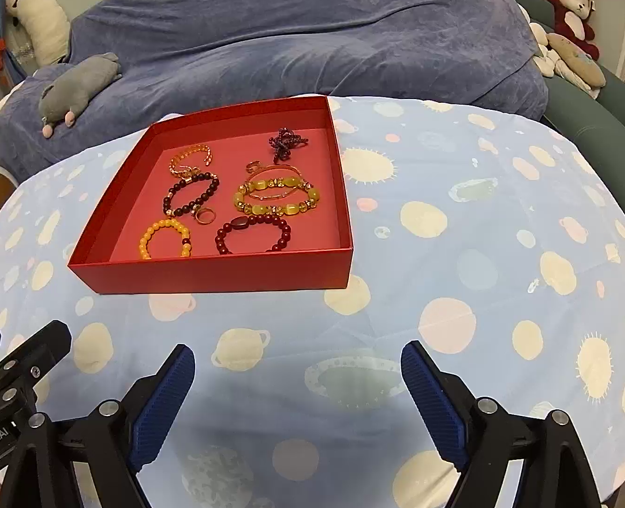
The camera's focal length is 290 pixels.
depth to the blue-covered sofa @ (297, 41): 79.9 cm.
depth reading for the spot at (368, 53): 73.0 cm.
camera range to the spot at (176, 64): 85.1 cm.
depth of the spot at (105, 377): 17.8 cm.
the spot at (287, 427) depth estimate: 16.1 cm.
